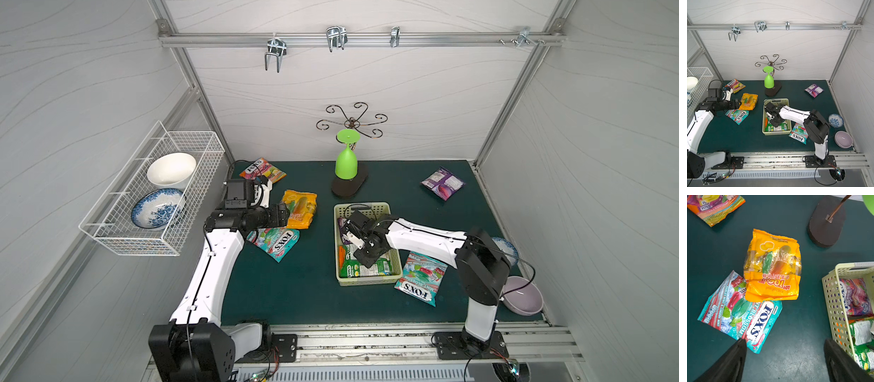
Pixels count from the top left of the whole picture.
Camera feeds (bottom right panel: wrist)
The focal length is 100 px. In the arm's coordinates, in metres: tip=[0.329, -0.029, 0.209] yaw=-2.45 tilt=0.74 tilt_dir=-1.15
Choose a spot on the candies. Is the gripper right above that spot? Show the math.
Candies: pixel (773, 267)
Going straight down, the gripper lands at: (769, 324)
Error right in the picture ~ 0.005 m
Error up in the picture ~ 0.131 m
Picture right, in the arm's axes = (cos(yaw), sin(yaw)) = (cos(-2.45), sin(-2.45)) = (-0.770, -0.638)
Picture up, in the arm's axes = (-sin(yaw), cos(yaw)) = (0.638, -0.770)
Move = error right * picture right + error up * picture up = 0.005 * (-0.770, -0.638) + 0.131 * (0.638, -0.770) = (0.080, -0.104) m
Target = tip + move = (0.329, -0.029) + (0.080, -0.104) = (0.409, -0.133) m
Length of the move = sqrt(0.080**2 + (-0.104)**2) = 0.131 m
Lined up (within 0.02 m)? 0.131 >= 0.02, so no
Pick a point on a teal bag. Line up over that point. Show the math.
Teal bag: pixel (741, 308)
Going straight down, the gripper lands at: (769, 324)
Error right in the picture ~ -0.067 m
Error up in the picture ~ 0.036 m
Picture right, in the arm's axes = (cos(yaw), sin(yaw)) = (cos(-2.45), sin(-2.45)) = (-0.770, -0.638)
Picture up, in the arm's axes = (-sin(yaw), cos(yaw)) = (0.638, -0.770)
Move = error right * picture right + error up * picture up = -0.067 * (-0.770, -0.638) + 0.036 * (0.638, -0.770) = (0.075, 0.015) m
Target = tip + move = (0.329, -0.029) + (0.075, 0.015) = (0.404, -0.014) m
Length of the move = sqrt(0.075**2 + 0.015**2) = 0.076 m
Lined up to begin with (within 0.02 m)? 0.076 >= 0.02, so no
